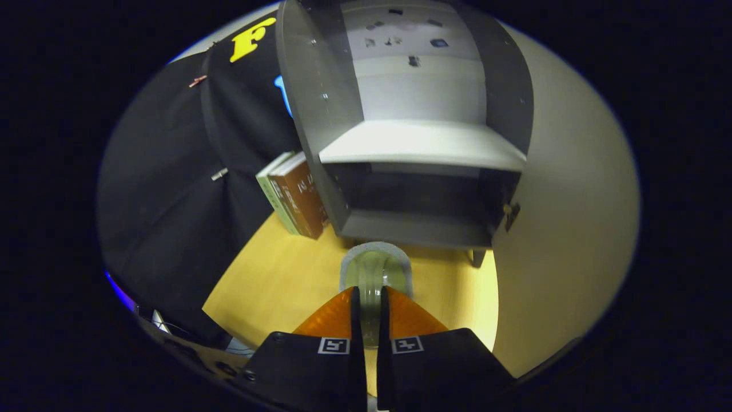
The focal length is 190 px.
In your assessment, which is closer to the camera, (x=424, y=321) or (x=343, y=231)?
(x=424, y=321)

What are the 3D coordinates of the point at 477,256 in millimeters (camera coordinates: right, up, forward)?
(252, -115, 381)

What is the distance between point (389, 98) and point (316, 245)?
0.521m

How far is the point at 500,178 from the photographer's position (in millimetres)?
298

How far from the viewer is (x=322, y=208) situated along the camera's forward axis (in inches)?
21.60

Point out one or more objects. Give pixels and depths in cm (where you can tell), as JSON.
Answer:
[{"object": "light wooden table", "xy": [274, 286], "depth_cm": 44.2}, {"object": "grey cabinet", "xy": [423, 229], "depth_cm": 37.7}, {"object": "clear glass cup", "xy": [374, 274]}, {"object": "plain pale wall", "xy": [572, 217]}]

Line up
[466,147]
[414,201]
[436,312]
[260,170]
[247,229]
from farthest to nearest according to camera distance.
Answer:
[247,229]
[260,170]
[414,201]
[436,312]
[466,147]

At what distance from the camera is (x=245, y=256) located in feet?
1.778

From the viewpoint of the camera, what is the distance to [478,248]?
0.317m

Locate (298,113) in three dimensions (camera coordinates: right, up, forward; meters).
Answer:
(-0.105, 0.168, 0.222)

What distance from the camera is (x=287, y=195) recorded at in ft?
1.439

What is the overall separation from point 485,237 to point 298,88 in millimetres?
451

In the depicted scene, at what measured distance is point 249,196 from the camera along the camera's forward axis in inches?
32.99

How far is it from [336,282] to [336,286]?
0.046ft

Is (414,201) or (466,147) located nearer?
(466,147)

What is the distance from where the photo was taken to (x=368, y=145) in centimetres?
29.1

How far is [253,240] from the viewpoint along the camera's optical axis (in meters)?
0.589

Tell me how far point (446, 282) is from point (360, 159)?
1.151 feet
